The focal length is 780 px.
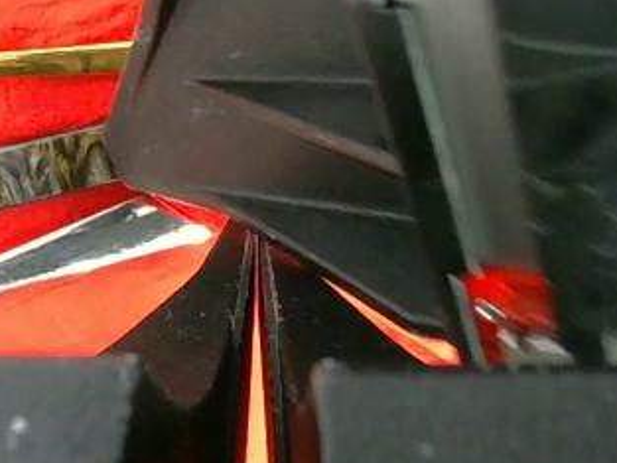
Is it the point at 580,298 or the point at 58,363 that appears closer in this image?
the point at 58,363

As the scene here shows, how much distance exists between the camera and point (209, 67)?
0.352ft

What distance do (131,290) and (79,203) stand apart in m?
0.022

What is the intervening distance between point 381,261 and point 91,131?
73 mm

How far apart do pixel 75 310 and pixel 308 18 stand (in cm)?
9.1

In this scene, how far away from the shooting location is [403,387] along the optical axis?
0.035m

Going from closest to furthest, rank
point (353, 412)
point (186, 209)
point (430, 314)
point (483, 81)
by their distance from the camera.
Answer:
1. point (353, 412)
2. point (483, 81)
3. point (430, 314)
4. point (186, 209)

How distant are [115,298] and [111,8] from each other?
2.35 inches

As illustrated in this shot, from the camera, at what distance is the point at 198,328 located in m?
0.093

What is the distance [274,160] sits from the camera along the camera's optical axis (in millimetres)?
111

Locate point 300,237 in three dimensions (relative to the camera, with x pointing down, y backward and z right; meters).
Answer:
(0.001, -0.113, -0.001)

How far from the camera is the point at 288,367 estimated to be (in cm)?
8.2

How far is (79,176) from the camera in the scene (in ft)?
0.488

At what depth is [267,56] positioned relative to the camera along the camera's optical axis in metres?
0.100

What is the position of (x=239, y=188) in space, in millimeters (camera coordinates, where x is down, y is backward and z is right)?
(-7, -120, -11)

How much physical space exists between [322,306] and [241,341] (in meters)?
0.014

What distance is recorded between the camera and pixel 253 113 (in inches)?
4.14

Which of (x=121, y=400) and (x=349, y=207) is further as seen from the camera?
(x=349, y=207)

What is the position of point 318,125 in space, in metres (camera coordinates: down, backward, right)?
(-0.013, -0.094, 0.001)

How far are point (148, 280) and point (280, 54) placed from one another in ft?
0.259

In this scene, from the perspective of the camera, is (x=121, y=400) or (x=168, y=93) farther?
(x=168, y=93)

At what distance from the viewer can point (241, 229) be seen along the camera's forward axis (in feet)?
0.450

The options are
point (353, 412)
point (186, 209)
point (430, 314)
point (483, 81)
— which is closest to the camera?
point (353, 412)
